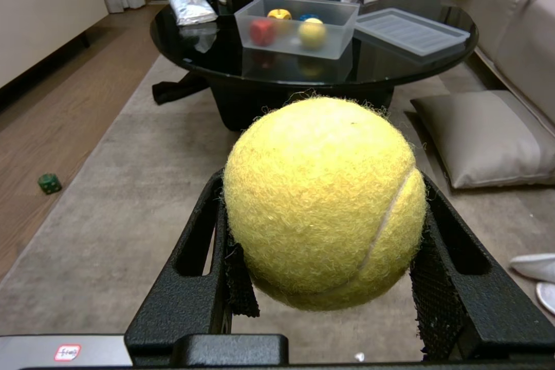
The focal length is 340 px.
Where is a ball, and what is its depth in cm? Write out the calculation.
Location: (313, 29)
Edge pixels: (298, 33), (325, 33)
Size in pixels = 325 - 298 = 27 px
Real size ~ 5.8 cm
Distance from the camera = focal length * real size / size in pixels = 340 * 5.8 / 27 = 73.0 cm
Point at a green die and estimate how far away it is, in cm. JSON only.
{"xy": [48, 181], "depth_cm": 102.5}
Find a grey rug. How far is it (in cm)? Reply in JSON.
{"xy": [73, 289], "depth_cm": 79.9}
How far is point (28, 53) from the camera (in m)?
1.46
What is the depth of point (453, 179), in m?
0.97
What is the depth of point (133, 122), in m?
1.33
